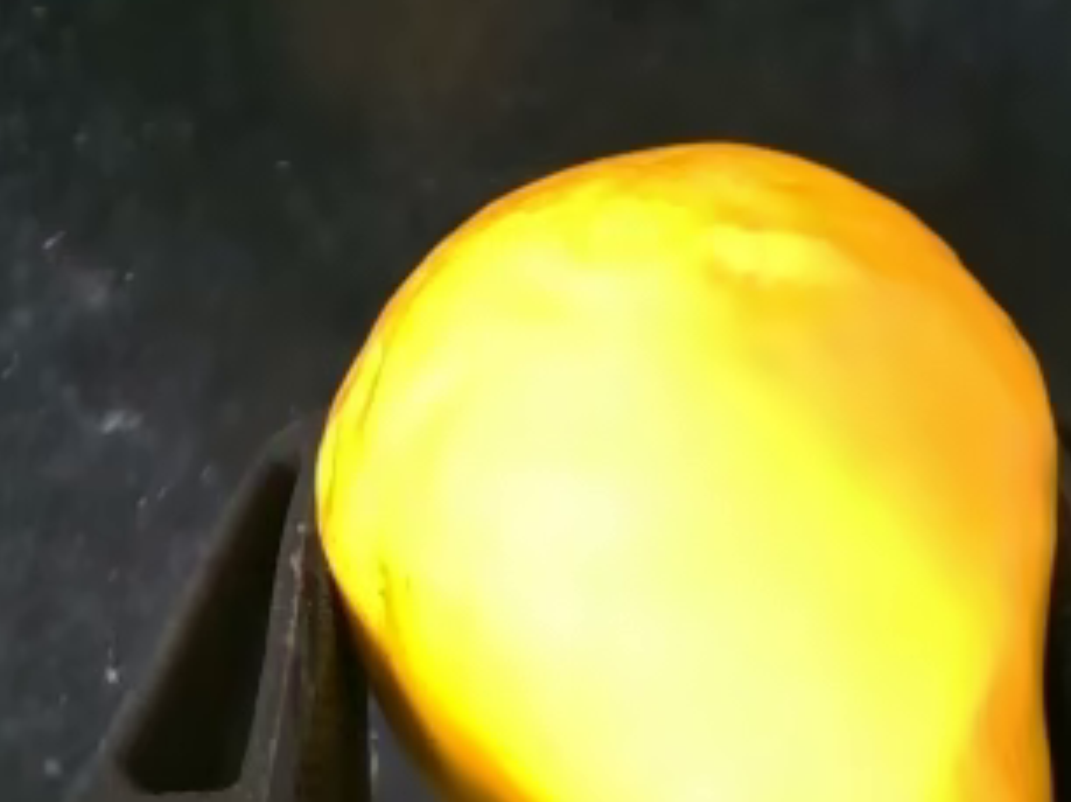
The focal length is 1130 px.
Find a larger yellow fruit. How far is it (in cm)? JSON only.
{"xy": [684, 492], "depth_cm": 7.5}
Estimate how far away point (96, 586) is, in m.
0.155
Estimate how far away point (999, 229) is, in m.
0.165
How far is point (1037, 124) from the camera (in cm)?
16.4
